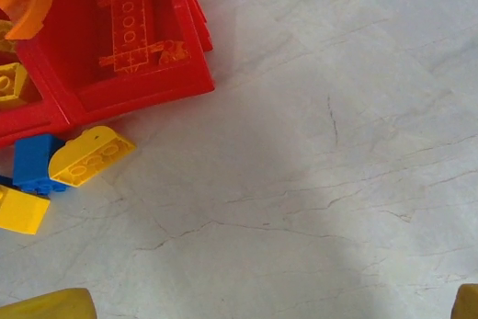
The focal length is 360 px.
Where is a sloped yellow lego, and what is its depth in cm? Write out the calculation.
Pixel: (98, 148)
Opposite edges: (52, 178), (118, 134)
Size in pixels = sqrt((118 - 52)^2 + (178 - 134)^2) = 79 px
True size ≈ 6.4 cm
Depth = focal length * true size / size in pixels = 360 * 6.4 / 79 = 29.2 cm
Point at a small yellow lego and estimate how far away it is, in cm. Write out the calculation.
Pixel: (10, 210)
Opposite edges: (7, 229), (18, 191)
Size in pixels = sqrt((18 - 7)^2 + (229 - 191)^2) = 40 px
True size ≈ 3.2 cm
Depth = focal length * true size / size in pixels = 360 * 3.2 / 40 = 28.8 cm
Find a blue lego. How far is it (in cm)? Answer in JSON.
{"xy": [35, 151], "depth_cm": 29.2}
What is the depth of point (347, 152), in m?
0.279
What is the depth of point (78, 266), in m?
0.293
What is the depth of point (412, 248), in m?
0.253
